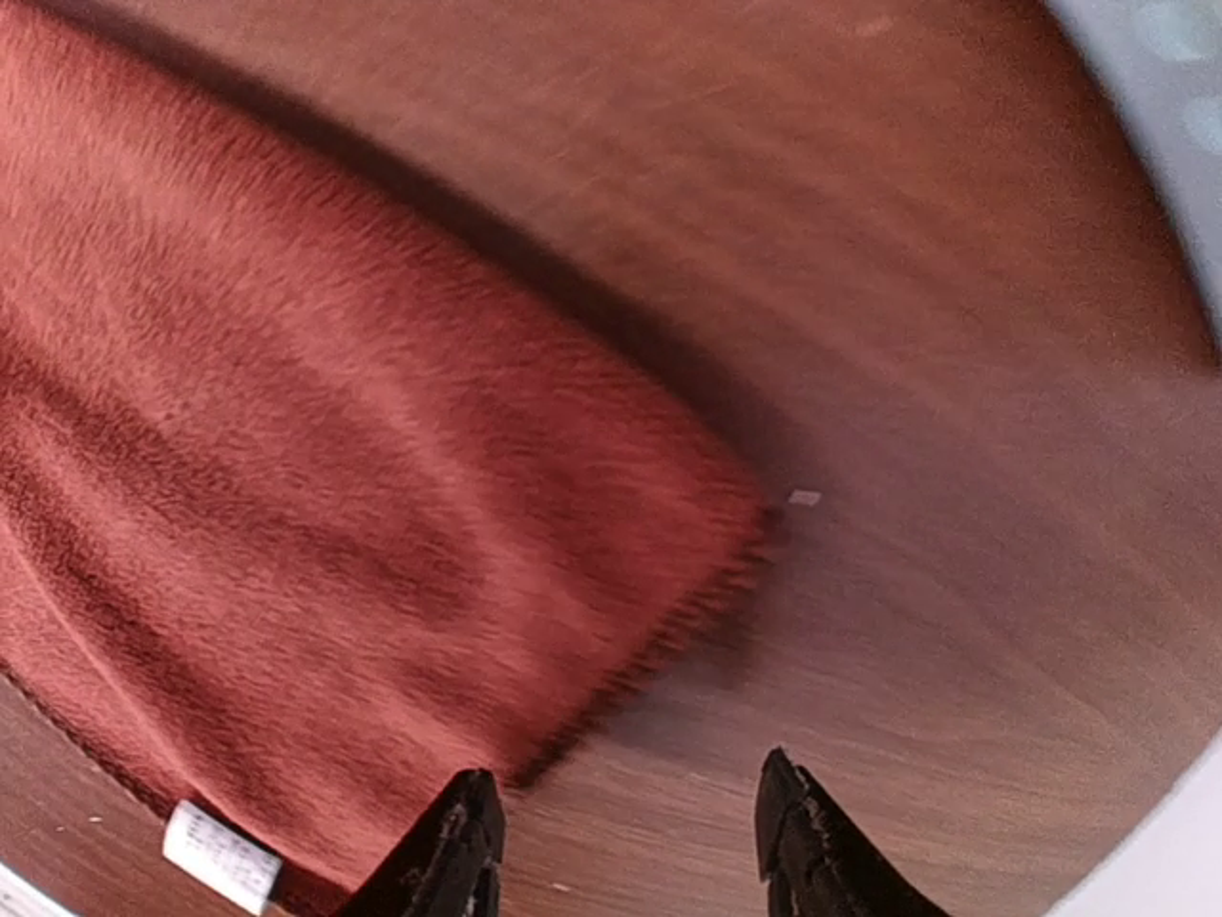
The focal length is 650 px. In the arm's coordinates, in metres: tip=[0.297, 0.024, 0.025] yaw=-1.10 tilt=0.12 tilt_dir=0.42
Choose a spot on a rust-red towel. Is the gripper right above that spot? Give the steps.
Rust-red towel: pixel (354, 526)
Going straight down, the gripper lands at: (629, 731)
Offset right in the image ≈ -0.042 m
Offset up in the image ≈ 0.043 m
Image right, in the arm's axes = (cos(yaw), sin(yaw)) = (cos(-1.10), sin(-1.10)) = (0.454, -0.891)
Image up, in the arm's axes = (-sin(yaw), cos(yaw)) = (0.891, 0.454)
Move = offset right × image right + offset up × image up = -0.042 × (0.454, -0.891) + 0.043 × (0.891, 0.454) = (0.019, 0.057) m
Target = tip + move = (0.297, 0.024) + (0.019, 0.057) = (0.316, 0.081) m
Length of the move = √(0.019² + 0.057²) = 0.060 m
Lined up (within 0.02 m)? 0.060 ≥ 0.02, so no
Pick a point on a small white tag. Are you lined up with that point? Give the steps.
Small white tag: pixel (239, 870)
Going straight down, the gripper lands at: (629, 731)
Offset right in the image ≈ -0.092 m
Offset up in the image ≈ -0.045 m
Image right, in the arm's axes = (cos(yaw), sin(yaw)) = (cos(-1.10), sin(-1.10)) = (0.454, -0.891)
Image up, in the arm's axes = (-sin(yaw), cos(yaw)) = (0.891, 0.454)
Move = offset right × image right + offset up × image up = -0.092 × (0.454, -0.891) + (-0.045) × (0.891, 0.454) = (-0.082, 0.062) m
Target = tip + move = (0.297, 0.024) + (-0.082, 0.062) = (0.215, 0.086) m
Length of the move = √((-0.082)² + 0.062²) = 0.103 m
Lined up (within 0.02 m)? 0.103 ≥ 0.02, so no
